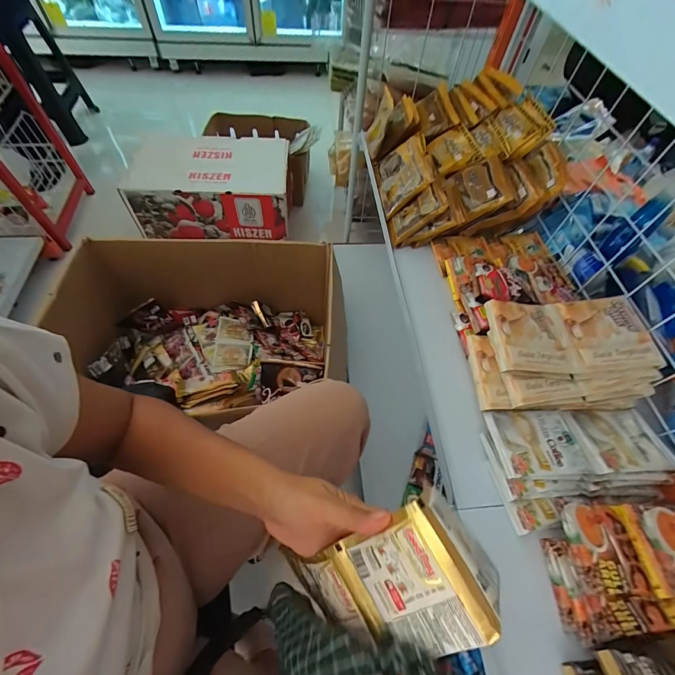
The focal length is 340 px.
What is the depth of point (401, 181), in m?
0.668
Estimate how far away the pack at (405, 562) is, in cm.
26.2
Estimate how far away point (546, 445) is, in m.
0.408
